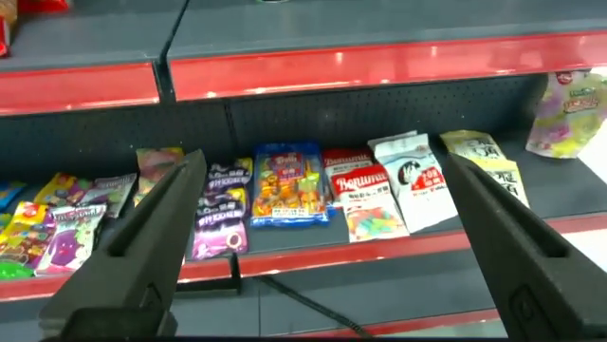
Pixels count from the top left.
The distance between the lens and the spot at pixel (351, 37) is 13.0 in.
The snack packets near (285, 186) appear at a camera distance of 26.8 in.
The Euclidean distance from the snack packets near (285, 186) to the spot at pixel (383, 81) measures 15.2 in.
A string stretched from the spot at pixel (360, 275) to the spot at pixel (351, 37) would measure 32.1 in.
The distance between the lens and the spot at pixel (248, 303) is 37.1 in.
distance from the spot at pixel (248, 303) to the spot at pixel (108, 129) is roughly 24.1 in
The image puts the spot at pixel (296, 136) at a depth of 30.5 in.
